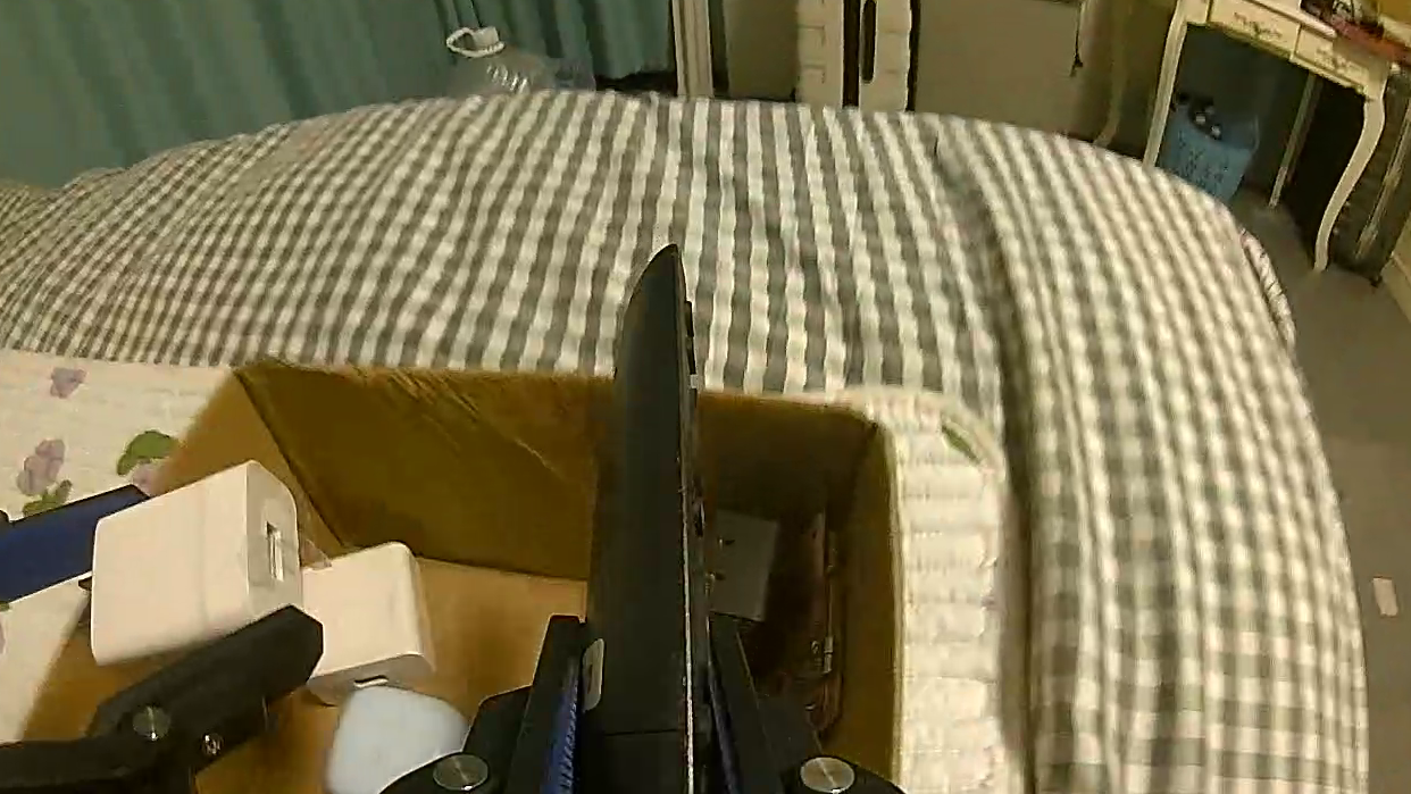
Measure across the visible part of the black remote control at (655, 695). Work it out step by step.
True span ≈ 1.6 cm
Edges: (596, 694), (708, 696)
Span in pixels = √((708 − 596)² + (696 − 694)²) = 112 px
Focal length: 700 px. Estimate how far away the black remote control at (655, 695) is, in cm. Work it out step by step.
Distance from the camera = focal length × true span / span in pixels = 700 × 1.6 / 112 = 10.0 cm
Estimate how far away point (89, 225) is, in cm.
48.8
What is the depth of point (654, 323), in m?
0.132
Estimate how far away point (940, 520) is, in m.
0.262
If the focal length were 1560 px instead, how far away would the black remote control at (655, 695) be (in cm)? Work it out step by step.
Distance from the camera = focal length × true span / span in pixels = 1560 × 1.6 / 112 = 22.3 cm
